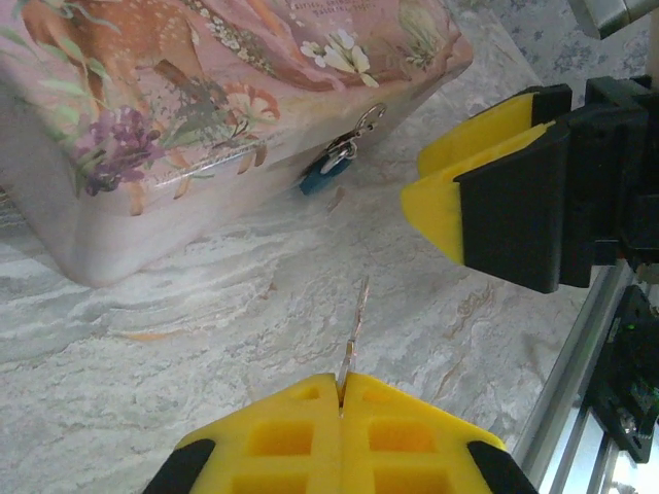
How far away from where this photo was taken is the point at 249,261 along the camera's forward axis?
0.677ft

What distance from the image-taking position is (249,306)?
7.76 inches

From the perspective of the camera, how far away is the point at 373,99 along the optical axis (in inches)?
6.82

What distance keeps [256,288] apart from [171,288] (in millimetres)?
41

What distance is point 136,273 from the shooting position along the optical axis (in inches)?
6.87

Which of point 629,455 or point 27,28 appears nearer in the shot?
point 27,28

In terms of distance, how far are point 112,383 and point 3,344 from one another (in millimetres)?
39

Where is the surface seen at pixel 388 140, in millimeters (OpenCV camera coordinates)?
(42, -83, 311)

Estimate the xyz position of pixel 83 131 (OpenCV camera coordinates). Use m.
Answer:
(-0.061, -0.028, 0.098)

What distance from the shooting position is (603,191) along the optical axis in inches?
5.20

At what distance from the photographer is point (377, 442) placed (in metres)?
0.071

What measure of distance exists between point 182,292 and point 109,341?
0.116ft

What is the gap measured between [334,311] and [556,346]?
21.6 centimetres

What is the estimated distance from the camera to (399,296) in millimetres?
254

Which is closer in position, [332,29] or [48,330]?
[48,330]

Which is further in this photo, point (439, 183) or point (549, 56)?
point (549, 56)

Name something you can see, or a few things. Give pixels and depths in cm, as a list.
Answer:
- padlock (321, 178): 22.5 cm
- pink box (155, 103): 11.1 cm

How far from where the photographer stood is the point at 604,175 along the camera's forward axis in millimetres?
130
